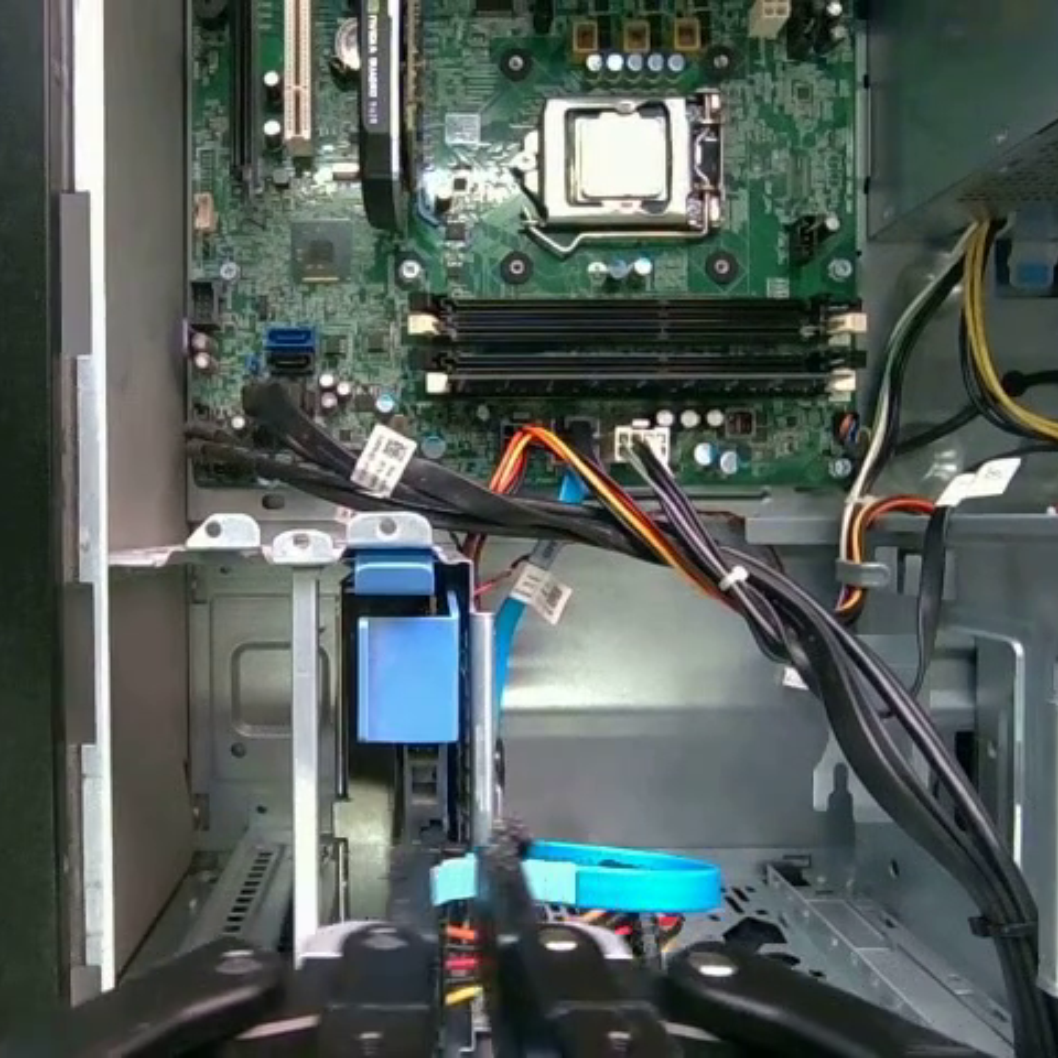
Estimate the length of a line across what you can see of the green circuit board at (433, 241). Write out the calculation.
Physical size ≈ 24.2 cm
Edges: (195, 240), (857, 245)
Apparent size = √((857 - 195)² + (245 - 240)²) = 662 px
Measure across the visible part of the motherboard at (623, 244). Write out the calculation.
Physical size ≈ 24.3 cm
Edges: (192, 244), (856, 244)
Apparent size = 856 - 192 = 664 px
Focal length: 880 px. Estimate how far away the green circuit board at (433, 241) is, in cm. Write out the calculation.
Distance from the camera = focal length · physical size / apparent size = 880 · 24.2 / 662 = 32.2 cm
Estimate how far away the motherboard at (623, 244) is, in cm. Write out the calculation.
Distance from the camera = focal length · physical size / apparent size = 880 · 24.3 / 664 = 32.2 cm
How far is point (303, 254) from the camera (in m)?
0.317
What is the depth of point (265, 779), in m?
0.334
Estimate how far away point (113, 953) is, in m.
0.173
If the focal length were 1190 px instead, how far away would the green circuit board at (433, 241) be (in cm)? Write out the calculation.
Distance from the camera = focal length · physical size / apparent size = 1190 · 24.2 / 662 = 43.5 cm
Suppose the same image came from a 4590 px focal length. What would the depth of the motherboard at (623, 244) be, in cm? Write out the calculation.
Distance from the camera = focal length · physical size / apparent size = 4590 · 24.3 / 664 = 168.0 cm
